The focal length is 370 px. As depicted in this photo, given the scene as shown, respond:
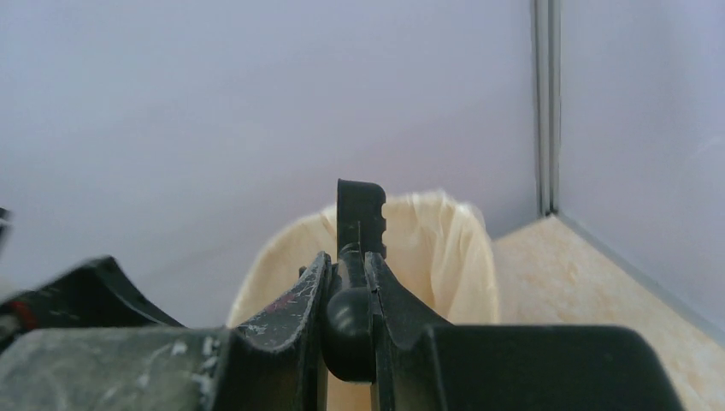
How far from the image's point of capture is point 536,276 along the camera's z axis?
638mm

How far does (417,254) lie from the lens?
431 millimetres

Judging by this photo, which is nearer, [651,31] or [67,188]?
[651,31]

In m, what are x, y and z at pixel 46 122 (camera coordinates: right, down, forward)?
(-0.400, -0.108, 0.462)

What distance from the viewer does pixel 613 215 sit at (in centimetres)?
61.4

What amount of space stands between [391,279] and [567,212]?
2.422 ft

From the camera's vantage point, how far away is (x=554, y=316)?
1.878ft

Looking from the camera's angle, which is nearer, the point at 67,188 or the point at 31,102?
the point at 31,102

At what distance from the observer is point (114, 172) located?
20.28 inches

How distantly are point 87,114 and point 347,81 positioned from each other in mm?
345

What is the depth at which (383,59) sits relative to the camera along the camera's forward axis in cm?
53.8

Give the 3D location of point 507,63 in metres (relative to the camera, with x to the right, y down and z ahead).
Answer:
(0.235, -0.234, 0.598)

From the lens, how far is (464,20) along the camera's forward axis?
0.542m

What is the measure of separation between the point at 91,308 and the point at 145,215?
1.152 ft

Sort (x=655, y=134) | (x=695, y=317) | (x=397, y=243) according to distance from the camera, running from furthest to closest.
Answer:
1. (x=695, y=317)
2. (x=655, y=134)
3. (x=397, y=243)

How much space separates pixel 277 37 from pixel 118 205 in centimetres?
33.6

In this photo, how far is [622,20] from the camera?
1.510ft

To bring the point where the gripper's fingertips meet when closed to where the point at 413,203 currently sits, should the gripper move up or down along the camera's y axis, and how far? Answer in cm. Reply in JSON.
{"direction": "up", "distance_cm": 2.6}

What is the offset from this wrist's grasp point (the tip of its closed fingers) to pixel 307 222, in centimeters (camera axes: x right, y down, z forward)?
(-6.2, -0.4, 29.4)

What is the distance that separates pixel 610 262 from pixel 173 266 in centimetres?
73.5

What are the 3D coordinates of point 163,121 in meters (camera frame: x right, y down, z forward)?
(-0.270, -0.118, 0.499)

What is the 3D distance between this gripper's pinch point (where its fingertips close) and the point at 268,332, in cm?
7.8

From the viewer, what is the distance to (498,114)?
64.3 cm

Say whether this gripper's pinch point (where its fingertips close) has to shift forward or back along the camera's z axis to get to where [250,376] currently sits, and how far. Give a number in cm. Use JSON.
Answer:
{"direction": "back", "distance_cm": 10.8}

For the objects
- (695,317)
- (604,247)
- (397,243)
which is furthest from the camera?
(604,247)

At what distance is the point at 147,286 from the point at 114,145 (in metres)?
0.255

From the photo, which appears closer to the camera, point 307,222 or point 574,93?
point 307,222
